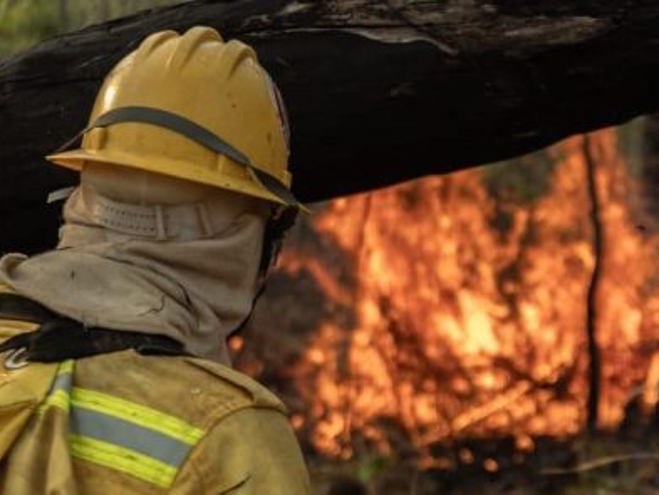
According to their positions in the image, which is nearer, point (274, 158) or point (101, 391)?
point (101, 391)

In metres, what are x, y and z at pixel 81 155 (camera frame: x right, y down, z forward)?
(-0.50, -0.19, 2.52)

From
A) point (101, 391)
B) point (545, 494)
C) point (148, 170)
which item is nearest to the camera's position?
point (101, 391)

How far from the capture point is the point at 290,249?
1098cm

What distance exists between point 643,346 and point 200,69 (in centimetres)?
587

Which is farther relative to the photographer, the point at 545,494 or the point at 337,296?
the point at 337,296

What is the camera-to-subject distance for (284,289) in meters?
10.9

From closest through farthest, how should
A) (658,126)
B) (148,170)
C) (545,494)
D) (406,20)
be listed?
(148,170), (406,20), (545,494), (658,126)

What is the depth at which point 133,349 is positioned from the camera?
2.17m

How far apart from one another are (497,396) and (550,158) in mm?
2113

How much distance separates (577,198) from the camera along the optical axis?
8231mm

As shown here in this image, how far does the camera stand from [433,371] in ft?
25.7

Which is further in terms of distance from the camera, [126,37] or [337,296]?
[337,296]

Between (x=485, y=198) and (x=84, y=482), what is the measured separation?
6587mm

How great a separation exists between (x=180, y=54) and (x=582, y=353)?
5673 millimetres

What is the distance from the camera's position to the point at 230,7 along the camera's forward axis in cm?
374

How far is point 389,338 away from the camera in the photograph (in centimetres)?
797

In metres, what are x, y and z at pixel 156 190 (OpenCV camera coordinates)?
(-0.34, -0.11, 2.48)

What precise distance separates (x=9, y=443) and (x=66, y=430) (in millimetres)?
89

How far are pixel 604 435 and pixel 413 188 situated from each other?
6.43ft

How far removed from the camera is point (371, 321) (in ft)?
26.4

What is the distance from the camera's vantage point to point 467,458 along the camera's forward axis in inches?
302

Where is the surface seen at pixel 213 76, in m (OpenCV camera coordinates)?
(-0.24, -0.36, 2.59)
